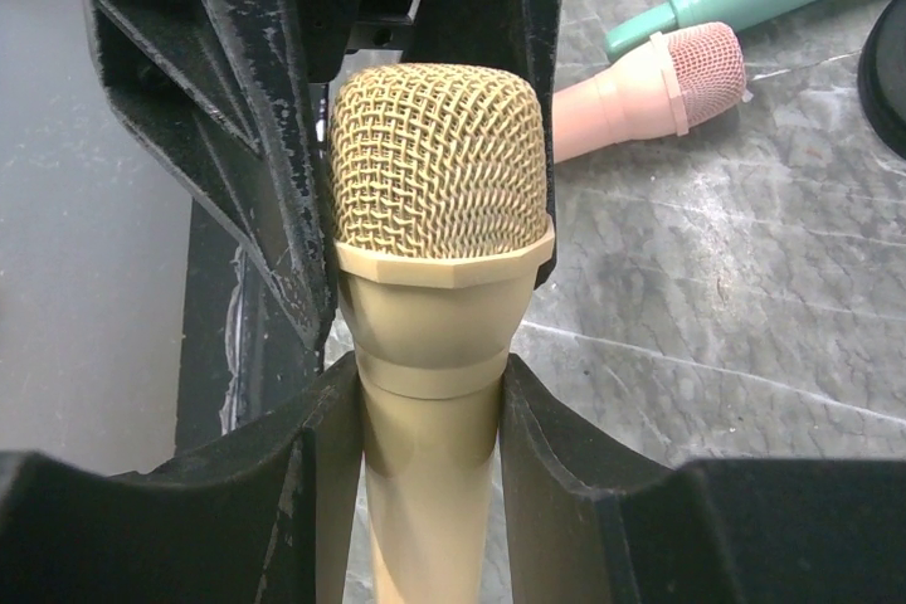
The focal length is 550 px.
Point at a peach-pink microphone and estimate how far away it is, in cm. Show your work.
Pixel: (673, 84)
Endpoints: (635, 49), (654, 137)
Size in the image = sqrt((654 - 635)^2 + (137 - 49)^2) = 90 px
Real size: about 4.2 cm
Depth = focal length * real size / size in the image = 550 * 4.2 / 90 = 25.7 cm
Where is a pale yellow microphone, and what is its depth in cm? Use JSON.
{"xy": [443, 225], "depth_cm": 9.4}
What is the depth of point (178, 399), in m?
0.376
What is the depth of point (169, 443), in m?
0.371
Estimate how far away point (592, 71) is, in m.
0.312
